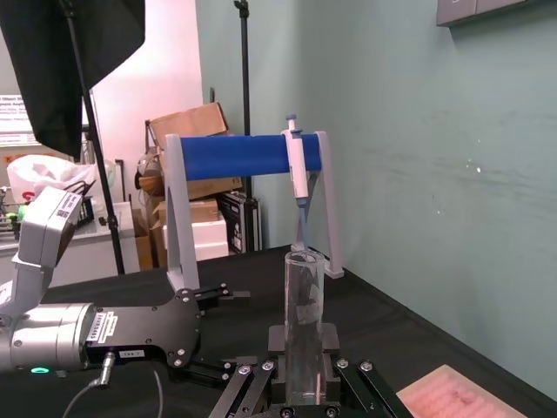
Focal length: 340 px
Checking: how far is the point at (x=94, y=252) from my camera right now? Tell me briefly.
Close to 1.100 meters.
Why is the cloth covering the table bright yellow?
The table covering is black, not bright yellow.
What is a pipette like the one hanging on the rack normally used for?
Measuring and transferring small amounts of liquid
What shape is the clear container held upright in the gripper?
A tall cylinder
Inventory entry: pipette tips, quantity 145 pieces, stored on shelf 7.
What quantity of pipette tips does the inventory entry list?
145 pieces
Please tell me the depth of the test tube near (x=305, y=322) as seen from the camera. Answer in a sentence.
Its depth is about 0.150 meters.
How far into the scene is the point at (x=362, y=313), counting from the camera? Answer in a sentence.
It's 0.550 meters away.
